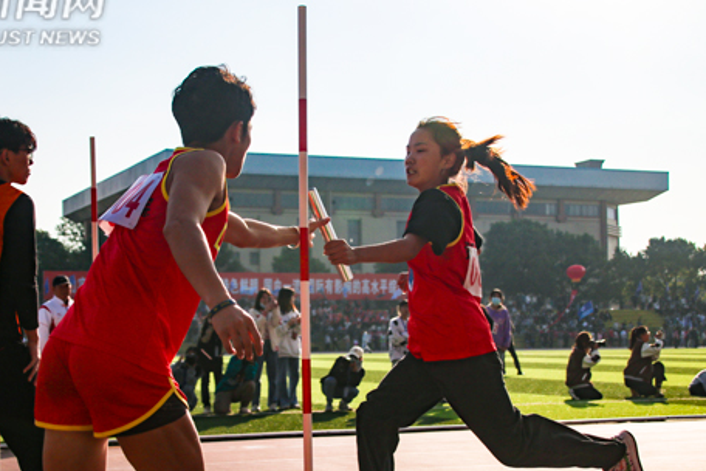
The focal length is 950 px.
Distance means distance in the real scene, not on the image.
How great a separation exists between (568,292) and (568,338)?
20.5 meters

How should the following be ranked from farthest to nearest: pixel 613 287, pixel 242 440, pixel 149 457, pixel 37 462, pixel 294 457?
pixel 613 287 > pixel 242 440 > pixel 294 457 > pixel 37 462 > pixel 149 457

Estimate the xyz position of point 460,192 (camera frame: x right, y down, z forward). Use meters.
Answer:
(0.51, -0.20, 4.55)

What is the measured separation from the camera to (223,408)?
46.0ft

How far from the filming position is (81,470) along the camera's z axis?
2.83 metres

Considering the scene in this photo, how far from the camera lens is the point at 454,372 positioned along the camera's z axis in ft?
14.0

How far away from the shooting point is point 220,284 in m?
2.58

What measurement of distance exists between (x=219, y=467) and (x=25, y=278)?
4364mm

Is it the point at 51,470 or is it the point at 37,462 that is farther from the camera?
the point at 37,462

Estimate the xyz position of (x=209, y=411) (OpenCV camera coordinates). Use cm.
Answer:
(-223, 273, 1464)

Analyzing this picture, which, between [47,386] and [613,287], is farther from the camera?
[613,287]

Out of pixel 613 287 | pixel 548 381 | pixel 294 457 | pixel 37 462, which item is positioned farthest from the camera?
pixel 613 287

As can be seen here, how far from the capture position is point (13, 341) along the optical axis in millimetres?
4330

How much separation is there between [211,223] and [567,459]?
2254mm

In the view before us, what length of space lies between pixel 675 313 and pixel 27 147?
66.1 m

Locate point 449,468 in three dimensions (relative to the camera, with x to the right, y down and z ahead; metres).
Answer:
(0.80, 1.93, 7.86)

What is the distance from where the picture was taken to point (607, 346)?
5719cm

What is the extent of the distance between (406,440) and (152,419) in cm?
799

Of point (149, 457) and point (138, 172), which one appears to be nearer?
point (149, 457)

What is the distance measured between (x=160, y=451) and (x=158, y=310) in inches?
16.1

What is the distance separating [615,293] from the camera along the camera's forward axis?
251 feet

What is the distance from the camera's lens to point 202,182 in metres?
2.75

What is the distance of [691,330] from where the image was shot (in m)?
58.0
